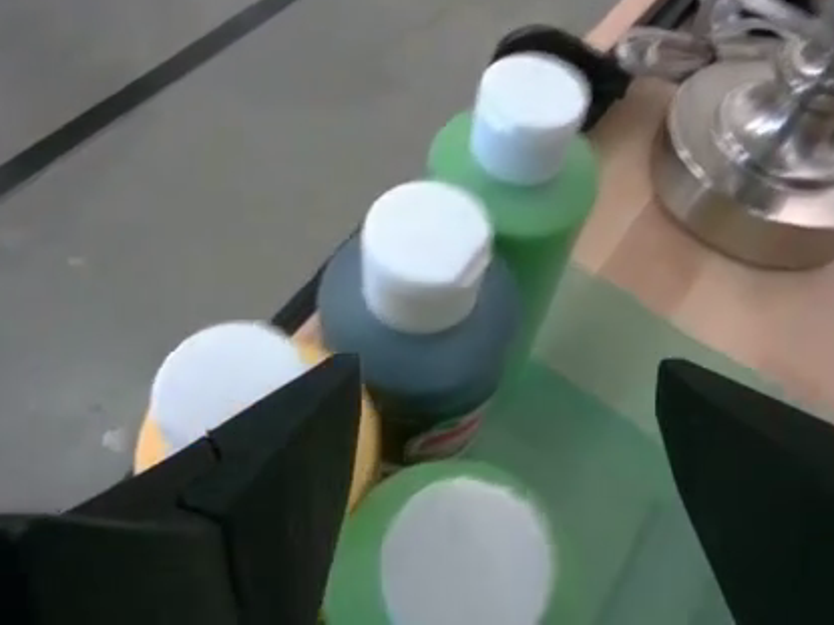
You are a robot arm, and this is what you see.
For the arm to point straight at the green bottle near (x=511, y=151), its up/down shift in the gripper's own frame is 3 centimeters up.
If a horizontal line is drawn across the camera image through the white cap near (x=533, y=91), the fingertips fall below it.
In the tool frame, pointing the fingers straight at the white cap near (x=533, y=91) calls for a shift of 1 centimeter right and 4 centimeters up.
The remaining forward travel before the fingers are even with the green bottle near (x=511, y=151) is 7 centimeters.
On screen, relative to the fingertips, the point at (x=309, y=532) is lower.
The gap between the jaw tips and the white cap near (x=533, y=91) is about 8 centimeters.
